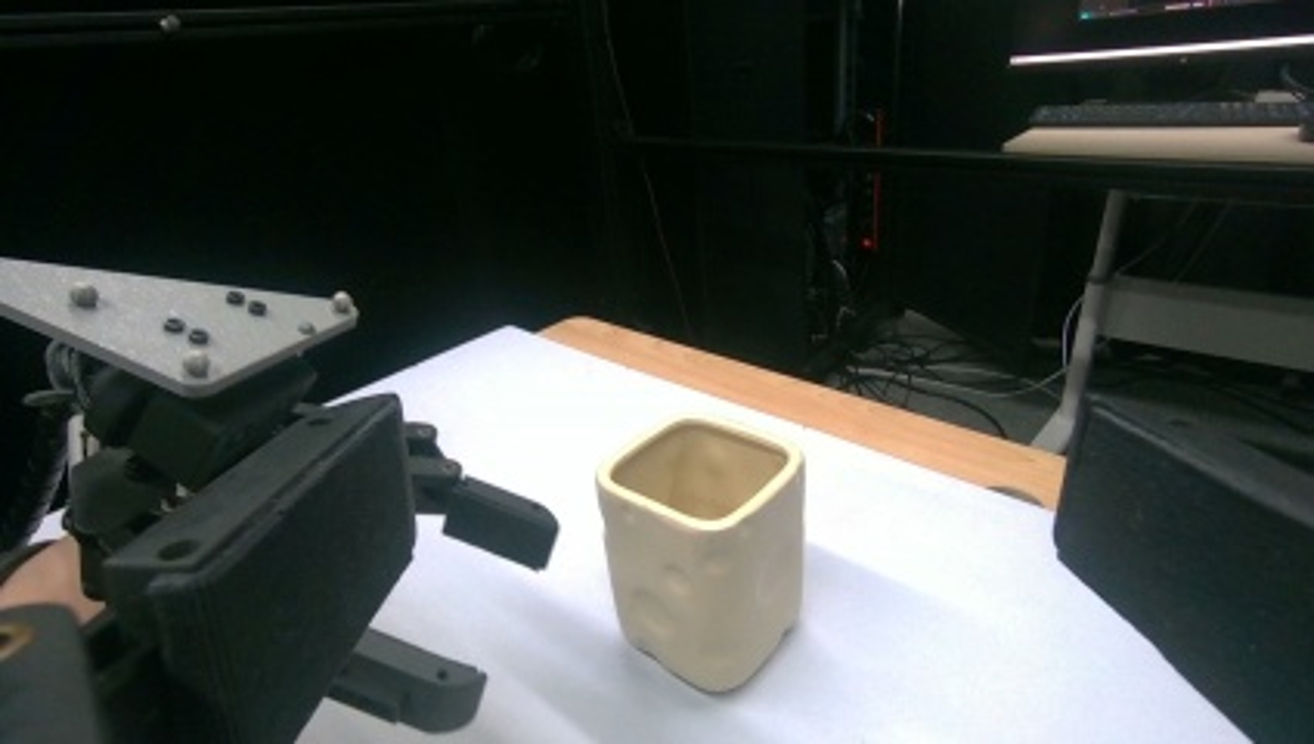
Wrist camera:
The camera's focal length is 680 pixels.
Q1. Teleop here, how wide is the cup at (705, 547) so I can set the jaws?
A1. 95mm

